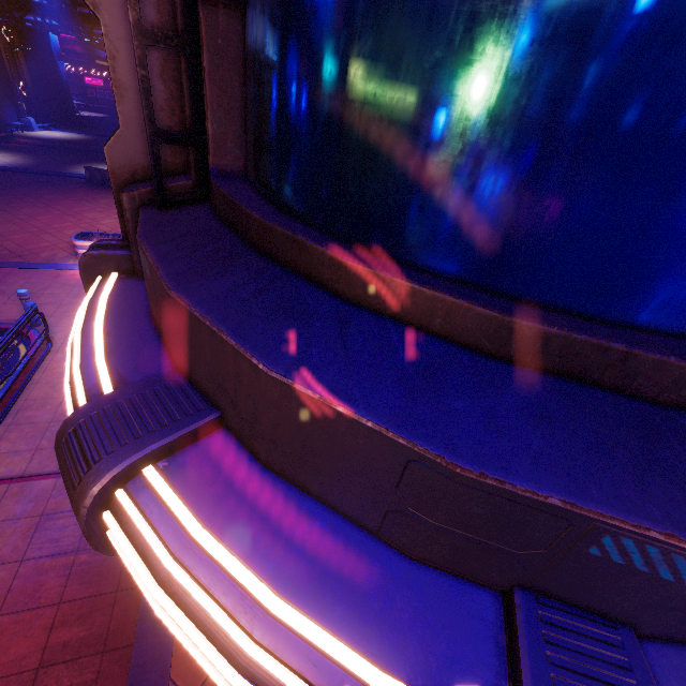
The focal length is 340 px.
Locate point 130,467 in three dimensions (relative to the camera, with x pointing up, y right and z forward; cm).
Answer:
(-60, -102, 164)

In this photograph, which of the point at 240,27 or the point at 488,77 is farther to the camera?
the point at 240,27

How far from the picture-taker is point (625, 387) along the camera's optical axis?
140cm

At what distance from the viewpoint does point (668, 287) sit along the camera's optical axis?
136 centimetres

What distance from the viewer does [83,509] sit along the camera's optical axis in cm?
158

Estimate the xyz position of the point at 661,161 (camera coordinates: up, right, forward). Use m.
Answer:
(0.61, 1.08, 1.16)

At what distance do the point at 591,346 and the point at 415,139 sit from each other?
110 cm

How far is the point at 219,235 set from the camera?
2.26 m

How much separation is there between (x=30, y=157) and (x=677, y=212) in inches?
1356

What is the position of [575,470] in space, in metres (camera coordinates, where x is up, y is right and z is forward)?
(-0.44, 0.81, 1.19)

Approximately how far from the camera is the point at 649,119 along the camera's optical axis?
3.65 feet

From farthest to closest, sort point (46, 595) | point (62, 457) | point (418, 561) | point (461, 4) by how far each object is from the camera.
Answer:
point (46, 595), point (62, 457), point (418, 561), point (461, 4)

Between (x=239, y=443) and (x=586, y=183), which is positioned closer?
(x=586, y=183)

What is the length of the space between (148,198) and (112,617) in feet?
18.5

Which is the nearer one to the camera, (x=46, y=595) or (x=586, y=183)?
(x=586, y=183)

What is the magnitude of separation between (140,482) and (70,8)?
29.1m

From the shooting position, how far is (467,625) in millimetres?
1365

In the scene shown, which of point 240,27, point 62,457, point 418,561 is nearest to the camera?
point 418,561

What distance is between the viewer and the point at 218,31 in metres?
2.16

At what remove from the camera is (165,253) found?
213 centimetres

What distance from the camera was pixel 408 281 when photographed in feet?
4.99

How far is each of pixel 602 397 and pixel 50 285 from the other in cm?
1469

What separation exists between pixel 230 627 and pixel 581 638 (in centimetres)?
132
